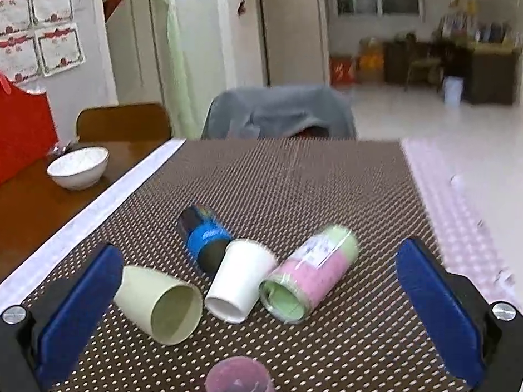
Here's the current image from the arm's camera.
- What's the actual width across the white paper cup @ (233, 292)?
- 55 millimeters
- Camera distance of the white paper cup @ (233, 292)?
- 364 millimeters
